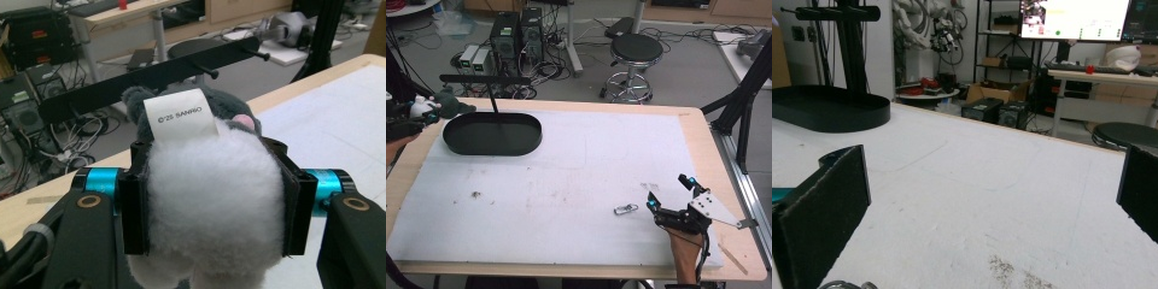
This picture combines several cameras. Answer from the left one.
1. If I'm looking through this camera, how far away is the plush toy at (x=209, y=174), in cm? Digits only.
7.5
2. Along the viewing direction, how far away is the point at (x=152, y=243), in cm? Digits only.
7.8
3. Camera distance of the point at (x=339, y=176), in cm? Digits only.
8.5
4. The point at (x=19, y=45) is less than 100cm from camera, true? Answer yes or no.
no
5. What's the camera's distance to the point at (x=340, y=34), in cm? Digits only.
261.2
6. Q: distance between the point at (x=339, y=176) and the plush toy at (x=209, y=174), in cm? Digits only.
4.3
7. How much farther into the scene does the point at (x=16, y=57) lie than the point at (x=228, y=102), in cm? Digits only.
208.4
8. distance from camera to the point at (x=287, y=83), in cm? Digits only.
193.9
